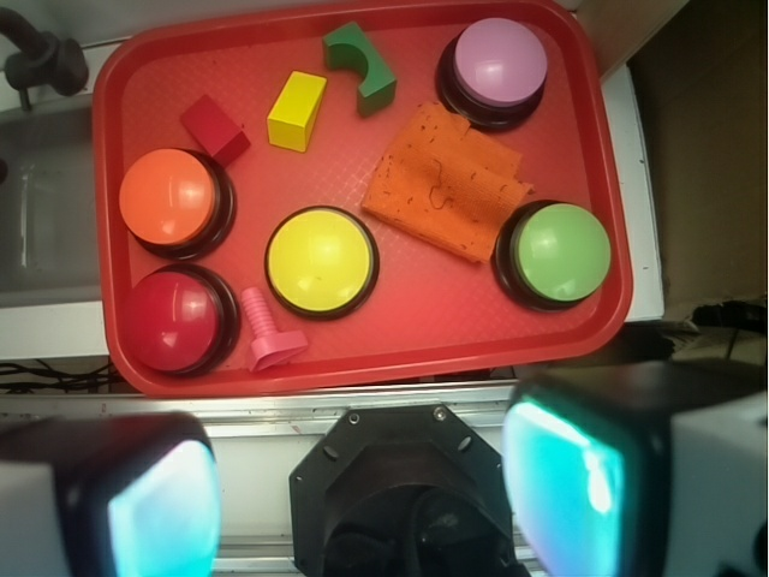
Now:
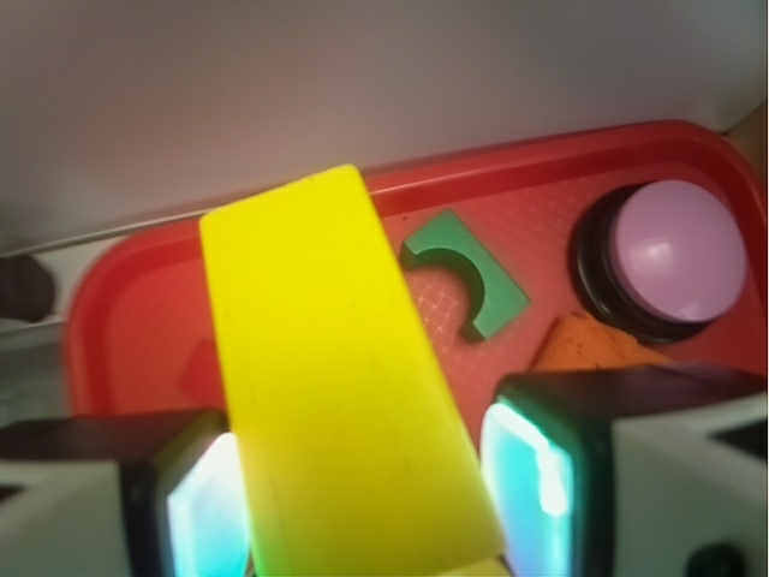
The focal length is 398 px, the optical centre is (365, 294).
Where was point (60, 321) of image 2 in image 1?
[89, 92]
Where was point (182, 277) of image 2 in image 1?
[176, 64]
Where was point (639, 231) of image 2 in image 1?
[470, 43]
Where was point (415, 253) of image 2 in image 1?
[328, 45]
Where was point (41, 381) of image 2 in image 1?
[70, 133]
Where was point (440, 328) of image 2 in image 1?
[344, 107]
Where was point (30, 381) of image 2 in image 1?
[61, 133]
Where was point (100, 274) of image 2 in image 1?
[122, 56]
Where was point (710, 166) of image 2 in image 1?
[549, 27]
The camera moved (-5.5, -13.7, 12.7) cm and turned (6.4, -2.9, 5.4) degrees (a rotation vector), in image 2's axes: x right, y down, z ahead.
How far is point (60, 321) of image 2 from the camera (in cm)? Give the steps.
Same point in image 1: (89, 92)
Lens distortion: too large to triangulate
Depth by eye ≈ 24.2 cm
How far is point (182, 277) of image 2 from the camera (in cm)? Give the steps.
Same point in image 1: (176, 64)
Lens distortion: too large to triangulate
Depth by eye ≈ 23.5 cm
